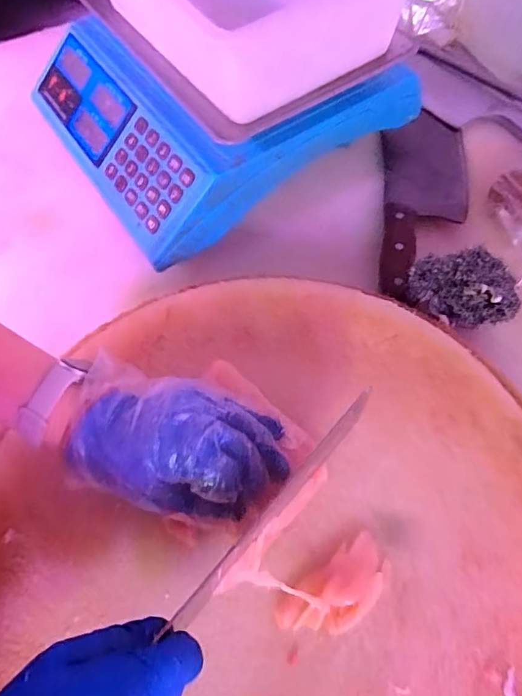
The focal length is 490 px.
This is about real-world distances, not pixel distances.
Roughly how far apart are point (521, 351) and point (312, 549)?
287 mm

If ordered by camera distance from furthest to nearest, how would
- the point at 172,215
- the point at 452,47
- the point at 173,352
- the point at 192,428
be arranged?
the point at 452,47 > the point at 172,215 > the point at 173,352 > the point at 192,428

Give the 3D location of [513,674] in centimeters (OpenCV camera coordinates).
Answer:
(14.9, 19.3, 28.7)

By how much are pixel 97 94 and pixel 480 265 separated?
1.433 ft

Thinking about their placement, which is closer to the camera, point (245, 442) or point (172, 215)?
point (245, 442)

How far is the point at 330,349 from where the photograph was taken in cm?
39.9

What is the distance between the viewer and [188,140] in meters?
0.468

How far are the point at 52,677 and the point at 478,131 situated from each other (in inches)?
26.62

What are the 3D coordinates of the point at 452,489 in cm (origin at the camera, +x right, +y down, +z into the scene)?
(13.7, 10.1, 35.0)

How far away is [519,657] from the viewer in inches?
11.50

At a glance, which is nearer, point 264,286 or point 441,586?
point 441,586

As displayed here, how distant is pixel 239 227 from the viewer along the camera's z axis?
54.0cm

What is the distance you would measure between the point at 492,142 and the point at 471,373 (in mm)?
361

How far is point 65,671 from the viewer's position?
212 millimetres

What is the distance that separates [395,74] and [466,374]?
0.320 meters

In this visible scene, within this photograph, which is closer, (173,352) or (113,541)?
(113,541)

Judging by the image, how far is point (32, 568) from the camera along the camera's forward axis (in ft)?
1.120

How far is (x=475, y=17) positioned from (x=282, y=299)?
550mm

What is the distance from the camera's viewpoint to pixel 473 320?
43.9cm

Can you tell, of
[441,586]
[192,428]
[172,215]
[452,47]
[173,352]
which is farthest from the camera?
[452,47]

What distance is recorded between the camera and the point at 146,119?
19.71 inches

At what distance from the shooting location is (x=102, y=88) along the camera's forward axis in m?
0.532

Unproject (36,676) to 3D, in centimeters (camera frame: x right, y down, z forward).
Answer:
(-9.6, 14.1, 20.8)
